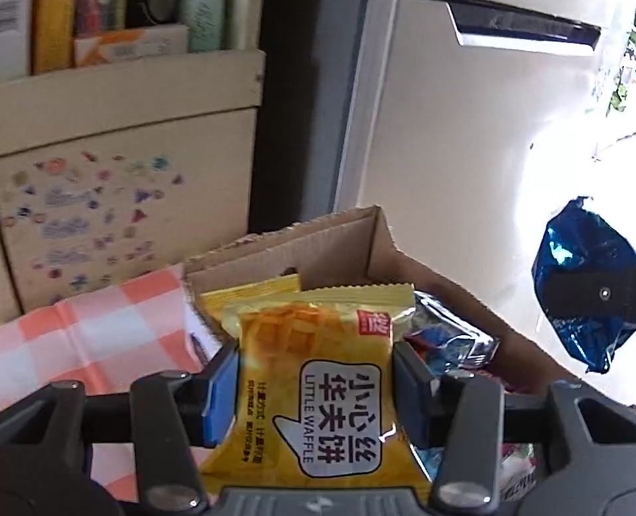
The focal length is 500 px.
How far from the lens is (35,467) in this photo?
6.1 centimetres

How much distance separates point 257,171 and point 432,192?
228mm

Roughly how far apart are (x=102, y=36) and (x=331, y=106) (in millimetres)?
250

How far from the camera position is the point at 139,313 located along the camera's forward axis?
0.428m

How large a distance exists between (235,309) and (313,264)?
107mm

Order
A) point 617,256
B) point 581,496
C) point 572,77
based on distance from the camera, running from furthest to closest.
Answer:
point 572,77 > point 617,256 > point 581,496

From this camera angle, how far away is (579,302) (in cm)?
17.3

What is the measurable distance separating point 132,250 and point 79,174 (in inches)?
4.12

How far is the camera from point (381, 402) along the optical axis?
5.20 inches

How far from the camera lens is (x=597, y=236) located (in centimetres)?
18.0

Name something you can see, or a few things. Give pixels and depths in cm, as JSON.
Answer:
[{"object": "open cardboard box", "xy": [325, 248], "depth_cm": 42.5}, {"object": "foil-wrapped snack", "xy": [447, 338], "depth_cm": 33.8}, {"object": "yellow waffle packet", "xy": [318, 401], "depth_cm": 13.3}]

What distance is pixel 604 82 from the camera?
108.3cm

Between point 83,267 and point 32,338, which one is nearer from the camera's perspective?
point 32,338

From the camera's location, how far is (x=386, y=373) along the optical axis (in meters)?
0.136

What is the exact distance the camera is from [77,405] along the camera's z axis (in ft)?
0.276

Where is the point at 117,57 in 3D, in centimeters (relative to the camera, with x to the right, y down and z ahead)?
(-17.6, -17.4, 38.4)

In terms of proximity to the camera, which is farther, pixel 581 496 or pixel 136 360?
pixel 136 360

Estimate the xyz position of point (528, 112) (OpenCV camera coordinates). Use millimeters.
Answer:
(292, -199, 618)
